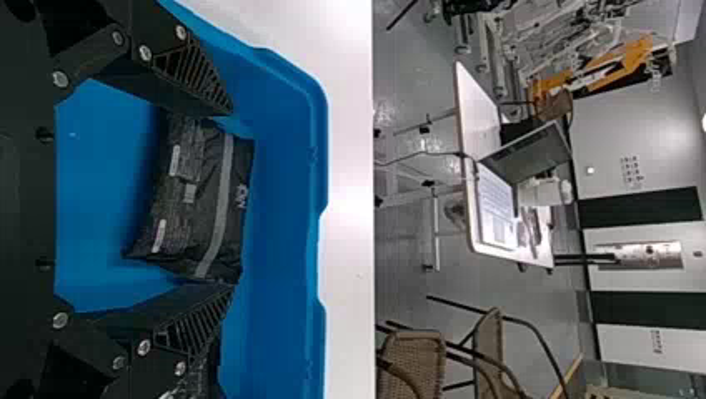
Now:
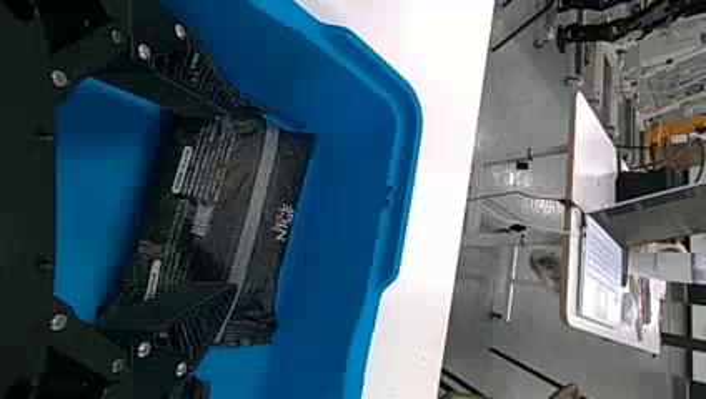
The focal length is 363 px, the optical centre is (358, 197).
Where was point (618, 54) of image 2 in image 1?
[496, 21]
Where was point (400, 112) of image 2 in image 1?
[312, 99]
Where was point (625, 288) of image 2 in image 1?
[518, 218]
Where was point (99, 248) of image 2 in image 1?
[129, 215]
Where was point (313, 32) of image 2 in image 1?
[247, 56]
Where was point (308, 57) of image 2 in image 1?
[246, 71]
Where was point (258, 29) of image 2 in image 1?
[211, 58]
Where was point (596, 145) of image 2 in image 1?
[478, 104]
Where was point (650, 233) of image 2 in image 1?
[526, 170]
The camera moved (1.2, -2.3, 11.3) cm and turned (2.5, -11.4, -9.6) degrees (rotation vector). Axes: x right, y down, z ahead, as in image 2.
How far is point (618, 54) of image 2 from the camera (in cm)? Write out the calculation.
In image 1: (496, 21)
Lens distortion: small
Corrected for the turn = (496, 21) rotated by (-2.5, 11.4, 9.6) degrees = (613, 56)
Parallax in x = 613 - 618 = -5 px, too small to triangulate
Depth ≈ 370.7 cm
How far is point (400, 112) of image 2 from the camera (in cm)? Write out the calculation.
In image 1: (312, 99)
Lens distortion: small
Corrected for the turn = (312, 99) rotated by (-2.5, 11.4, 9.6) degrees = (400, 116)
Parallax in y = 116 - 112 = 4 px, too small to triangulate
Depth ≈ 22.4 cm
